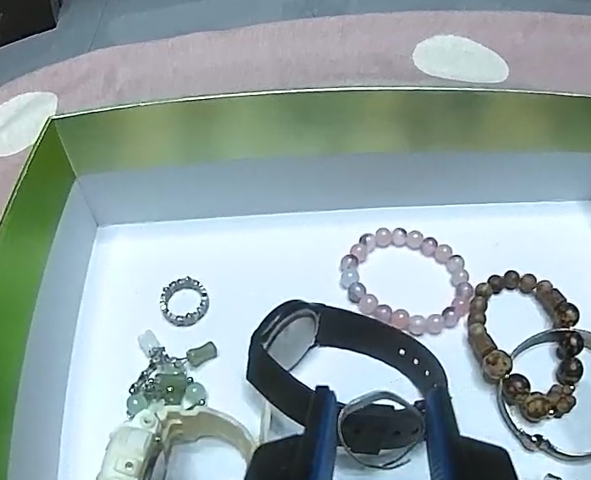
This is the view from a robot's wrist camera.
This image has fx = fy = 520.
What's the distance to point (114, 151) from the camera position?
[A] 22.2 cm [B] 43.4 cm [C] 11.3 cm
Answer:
A
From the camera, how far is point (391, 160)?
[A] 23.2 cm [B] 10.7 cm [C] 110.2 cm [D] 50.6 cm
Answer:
A
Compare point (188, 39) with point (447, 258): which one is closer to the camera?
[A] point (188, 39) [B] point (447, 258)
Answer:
B
